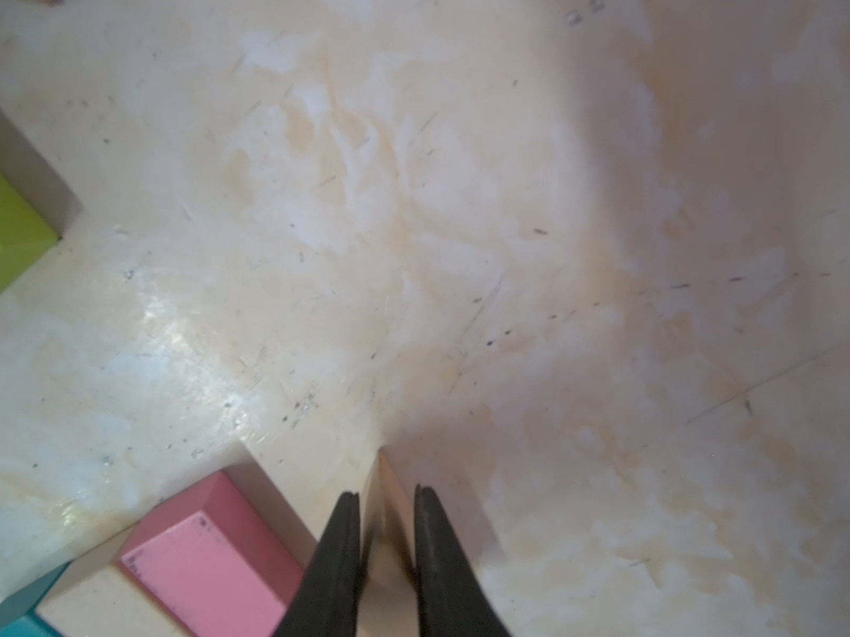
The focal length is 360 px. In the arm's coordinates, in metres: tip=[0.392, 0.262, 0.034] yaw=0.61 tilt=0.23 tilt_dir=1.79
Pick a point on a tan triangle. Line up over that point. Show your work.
Tan triangle: pixel (384, 474)
Going straight down, the gripper lands at: (381, 462)
Gap right in the picture ≈ 0.001 m
Gap up in the picture ≈ -0.003 m
Picture right, in the arm's axes = (cos(yaw), sin(yaw)) = (cos(0.61), sin(0.61)) = (0.820, 0.573)
Picture up, in the arm's axes = (-sin(yaw), cos(yaw)) = (-0.573, 0.820)
Move = gap right × picture right + gap up × picture up = 0.001 × (0.820, 0.573) + (-0.003) × (-0.573, 0.820) = (0.003, -0.002) m
Target = tip + move = (0.392, 0.262) + (0.003, -0.002) = (0.395, 0.260) m
Length of the move = √(0.003² + (-0.002)²) = 0.004 m
Already lined up (within 0.02 m)? 0.004 < 0.02, so yes
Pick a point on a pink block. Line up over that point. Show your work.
Pink block: pixel (213, 562)
Going straight down, the gripper lands at: (381, 462)
Gap right in the picture ≈ -0.048 m
Gap up in the picture ≈ -0.019 m
Picture right, in the arm's axes = (cos(yaw), sin(yaw)) = (cos(0.61), sin(0.61)) = (0.820, 0.573)
Picture up, in the arm's axes = (-sin(yaw), cos(yaw)) = (-0.573, 0.820)
Move = gap right × picture right + gap up × picture up = -0.048 × (0.820, 0.573) + (-0.019) × (-0.573, 0.820) = (-0.028, -0.043) m
Target = tip + move = (0.392, 0.262) + (-0.028, -0.043) = (0.364, 0.219) m
Length of the move = √((-0.028)² + (-0.043)²) = 0.051 m
Already lined up (within 0.02 m)? 0.051 ≥ 0.02, so no
